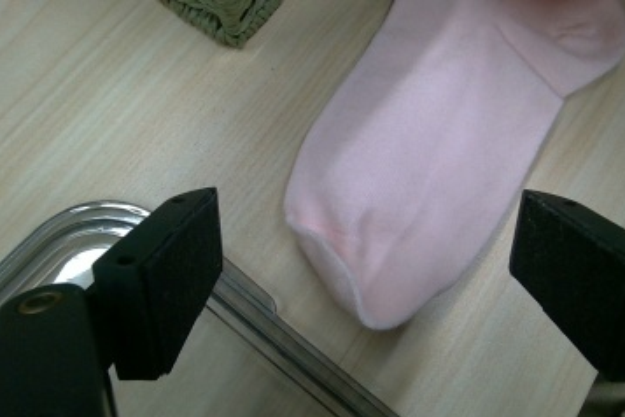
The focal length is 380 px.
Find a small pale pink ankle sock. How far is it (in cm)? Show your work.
Position in the image: (424, 137)
Edges: (357, 66), (518, 183)
Span in the image = √((518 − 357)² + (183 − 66)²) = 199 px
Physical span ≈ 7.9 cm
Distance = focal length × physical span / span in the image = 380 × 7.9 / 199 = 15.1 cm
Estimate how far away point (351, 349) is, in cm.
13.0
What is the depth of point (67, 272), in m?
0.127
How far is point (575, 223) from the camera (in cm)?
7.8
